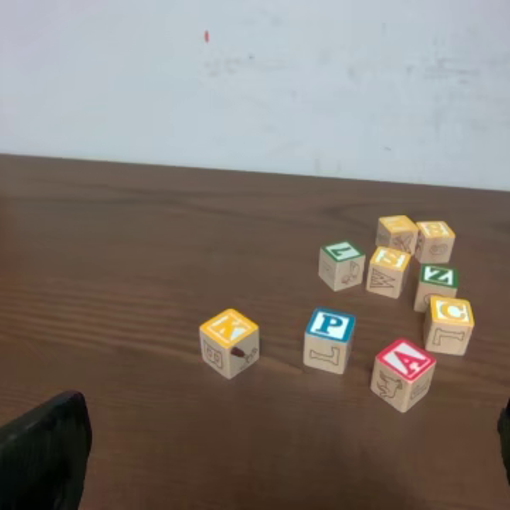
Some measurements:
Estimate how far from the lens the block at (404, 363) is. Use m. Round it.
Approx. 0.29 m.
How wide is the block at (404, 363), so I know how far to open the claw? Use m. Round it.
Approx. 0.04 m.
